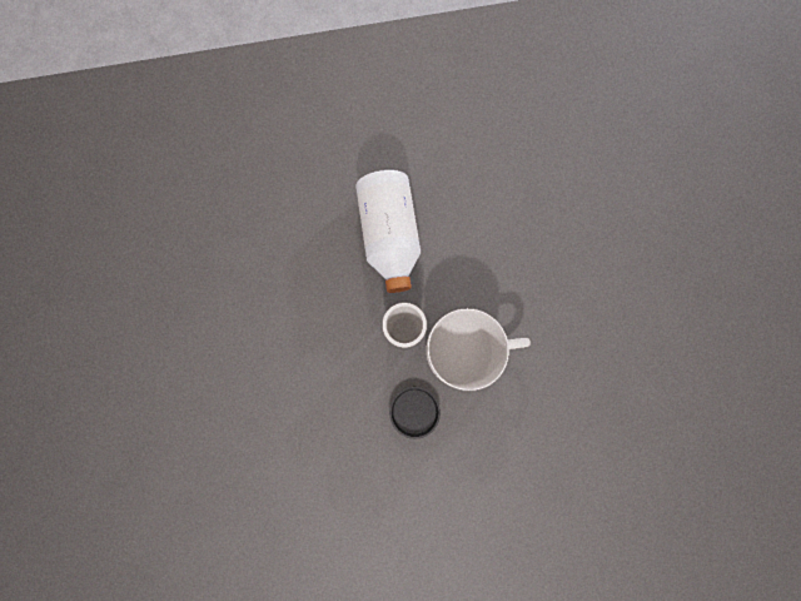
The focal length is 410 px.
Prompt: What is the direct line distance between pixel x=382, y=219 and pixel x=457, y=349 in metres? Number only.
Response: 0.184

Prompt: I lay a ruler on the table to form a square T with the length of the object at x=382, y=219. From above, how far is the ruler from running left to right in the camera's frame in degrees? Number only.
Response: 8

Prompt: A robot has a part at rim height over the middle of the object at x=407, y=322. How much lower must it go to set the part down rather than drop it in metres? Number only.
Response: 0.061

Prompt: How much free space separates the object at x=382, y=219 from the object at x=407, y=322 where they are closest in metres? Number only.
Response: 0.022

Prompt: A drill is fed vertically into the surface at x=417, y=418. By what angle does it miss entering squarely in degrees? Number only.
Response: 0

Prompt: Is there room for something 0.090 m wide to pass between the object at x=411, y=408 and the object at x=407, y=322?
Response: No.

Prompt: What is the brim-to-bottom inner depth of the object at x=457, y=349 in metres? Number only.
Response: 0.068

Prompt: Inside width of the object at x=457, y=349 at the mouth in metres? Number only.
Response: 0.086

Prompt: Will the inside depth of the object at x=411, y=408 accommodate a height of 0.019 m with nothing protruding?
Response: No.

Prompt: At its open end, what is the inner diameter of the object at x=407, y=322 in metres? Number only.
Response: 0.041

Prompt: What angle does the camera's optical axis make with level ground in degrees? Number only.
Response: 81

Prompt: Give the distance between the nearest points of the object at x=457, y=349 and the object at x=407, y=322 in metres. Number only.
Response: 0.006

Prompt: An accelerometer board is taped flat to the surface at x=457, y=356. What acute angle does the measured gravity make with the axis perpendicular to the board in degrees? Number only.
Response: 0

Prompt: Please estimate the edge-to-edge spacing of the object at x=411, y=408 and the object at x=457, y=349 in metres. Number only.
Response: 0.020

